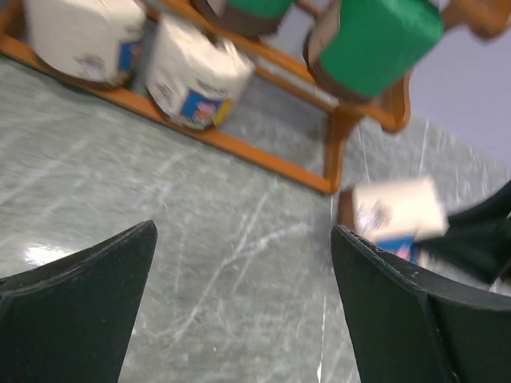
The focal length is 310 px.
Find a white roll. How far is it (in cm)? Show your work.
Position in the image: (197, 77)
Opposite edges: (152, 58), (238, 99)
Span in the image = √((238 - 152)² + (99 - 58)²) = 95 px
True span ≈ 11.0 cm
Distance from the camera = focal length × true span / span in the image = 310 × 11.0 / 95 = 35.9 cm
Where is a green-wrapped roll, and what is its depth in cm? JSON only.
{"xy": [247, 17], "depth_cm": 31.3}
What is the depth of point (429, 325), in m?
0.065
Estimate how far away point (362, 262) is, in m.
0.104
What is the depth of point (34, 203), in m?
0.335
